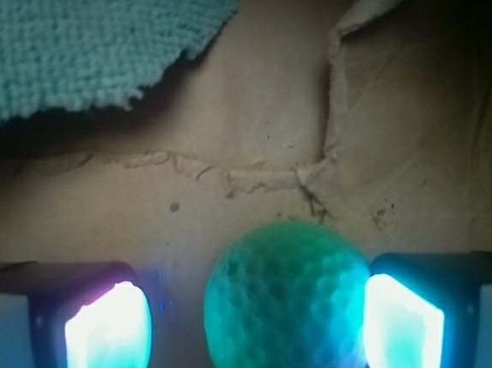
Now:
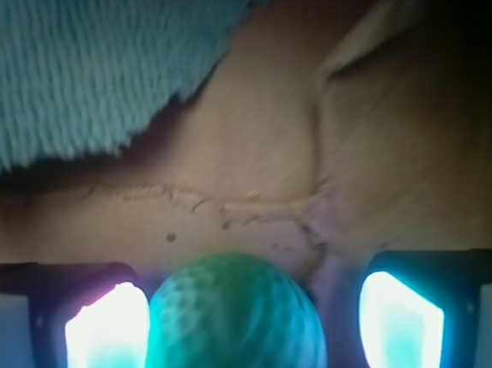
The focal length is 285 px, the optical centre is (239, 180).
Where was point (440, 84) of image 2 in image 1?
moved
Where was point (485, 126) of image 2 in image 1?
moved
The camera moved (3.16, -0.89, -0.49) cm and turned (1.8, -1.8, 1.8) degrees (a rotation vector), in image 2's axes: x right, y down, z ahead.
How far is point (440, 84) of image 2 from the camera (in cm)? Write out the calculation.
Same point in image 1: it moved, so can't triangulate
Depth by eye ≈ 7.2 cm
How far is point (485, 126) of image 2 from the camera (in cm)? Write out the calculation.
Same point in image 1: it moved, so can't triangulate
Depth by eye ≈ 7.3 cm
